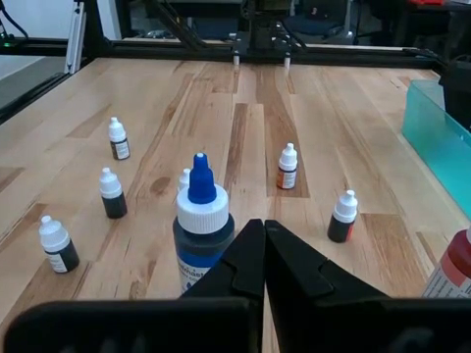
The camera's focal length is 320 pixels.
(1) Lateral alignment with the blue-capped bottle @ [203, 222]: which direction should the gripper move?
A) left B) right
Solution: A
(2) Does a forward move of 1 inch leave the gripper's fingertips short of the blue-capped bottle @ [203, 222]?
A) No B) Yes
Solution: B
